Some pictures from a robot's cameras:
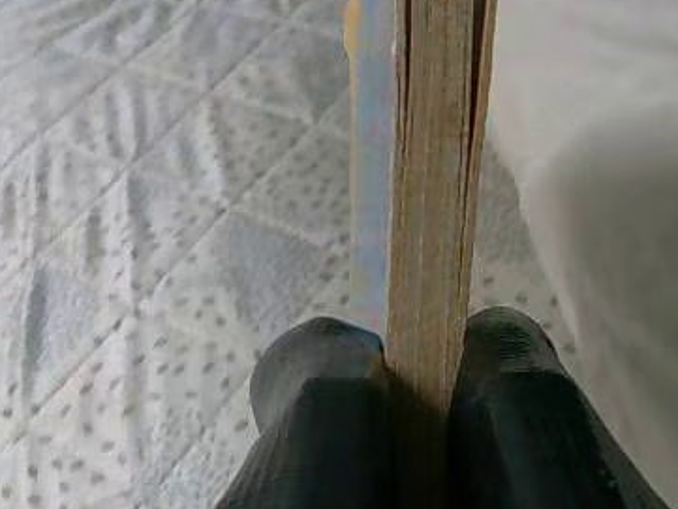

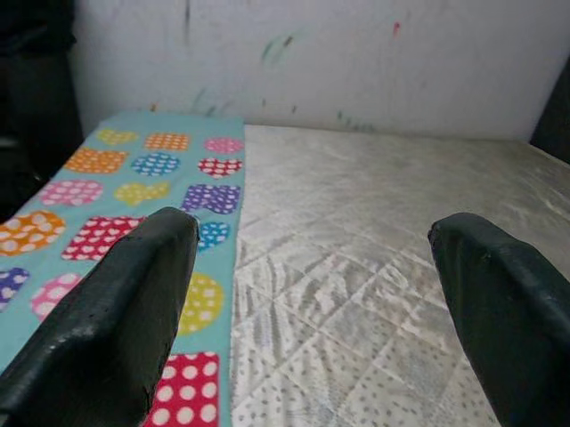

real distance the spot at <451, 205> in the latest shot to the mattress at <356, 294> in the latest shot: 50.5cm
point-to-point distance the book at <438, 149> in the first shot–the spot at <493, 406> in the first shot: 2.6cm
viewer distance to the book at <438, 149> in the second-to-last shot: 7.6cm
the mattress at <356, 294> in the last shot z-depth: 65.4cm
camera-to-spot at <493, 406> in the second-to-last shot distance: 7.0cm
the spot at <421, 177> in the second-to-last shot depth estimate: 7.6cm
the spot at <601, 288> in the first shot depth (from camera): 34.6cm
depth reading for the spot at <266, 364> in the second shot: 51.5cm
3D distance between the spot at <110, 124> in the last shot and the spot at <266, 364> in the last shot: 100.6cm
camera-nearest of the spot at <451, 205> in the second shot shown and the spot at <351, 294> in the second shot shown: the spot at <351, 294> in the second shot shown
